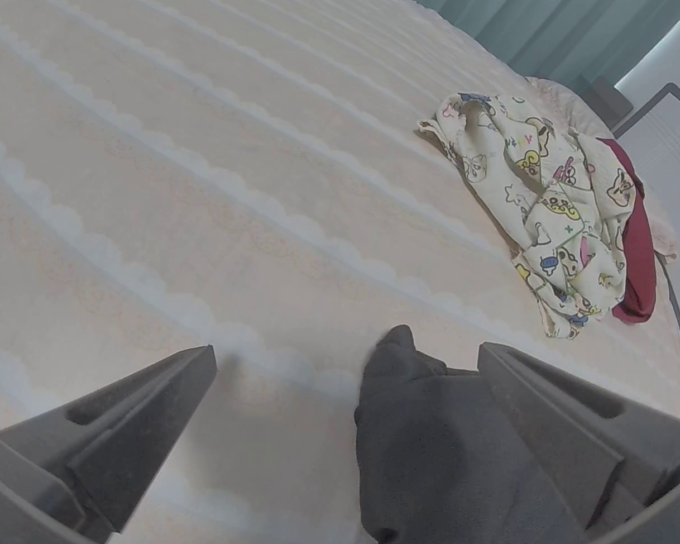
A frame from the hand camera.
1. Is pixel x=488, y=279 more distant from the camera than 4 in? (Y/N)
Y
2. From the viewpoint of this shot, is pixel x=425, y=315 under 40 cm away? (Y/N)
Y
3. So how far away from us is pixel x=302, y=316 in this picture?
16.2 cm
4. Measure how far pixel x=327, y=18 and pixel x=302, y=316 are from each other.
45.3 cm
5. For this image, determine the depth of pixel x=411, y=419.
13.6 cm
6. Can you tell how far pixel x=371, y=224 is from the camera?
20.7 cm
